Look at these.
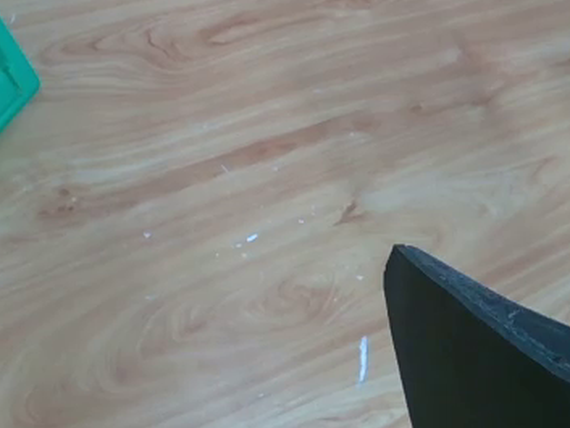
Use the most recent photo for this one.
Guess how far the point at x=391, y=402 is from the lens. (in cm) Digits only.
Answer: 46.4
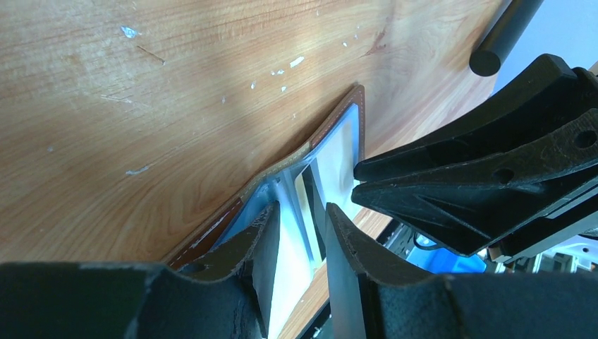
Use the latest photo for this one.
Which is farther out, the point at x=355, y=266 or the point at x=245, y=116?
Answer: point at x=245, y=116
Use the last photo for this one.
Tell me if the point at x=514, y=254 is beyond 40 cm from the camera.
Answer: No.
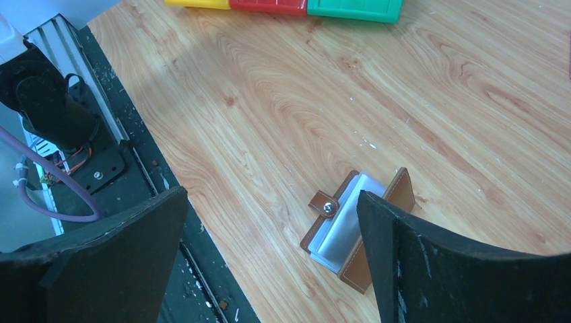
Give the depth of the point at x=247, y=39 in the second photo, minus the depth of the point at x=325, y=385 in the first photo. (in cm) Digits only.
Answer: -34.2
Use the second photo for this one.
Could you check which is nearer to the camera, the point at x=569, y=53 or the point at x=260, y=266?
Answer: point at x=260, y=266
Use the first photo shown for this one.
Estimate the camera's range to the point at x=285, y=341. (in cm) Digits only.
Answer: 45.1
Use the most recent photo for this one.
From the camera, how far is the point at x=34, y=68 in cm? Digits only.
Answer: 30.1
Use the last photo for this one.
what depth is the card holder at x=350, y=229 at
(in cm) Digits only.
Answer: 28.6
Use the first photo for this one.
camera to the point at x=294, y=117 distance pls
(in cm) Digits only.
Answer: 50.7
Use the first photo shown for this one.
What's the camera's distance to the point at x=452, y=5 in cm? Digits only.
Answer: 59.8
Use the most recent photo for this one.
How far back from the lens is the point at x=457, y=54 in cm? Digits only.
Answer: 36.1
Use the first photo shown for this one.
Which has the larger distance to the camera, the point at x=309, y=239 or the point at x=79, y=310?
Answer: point at x=309, y=239
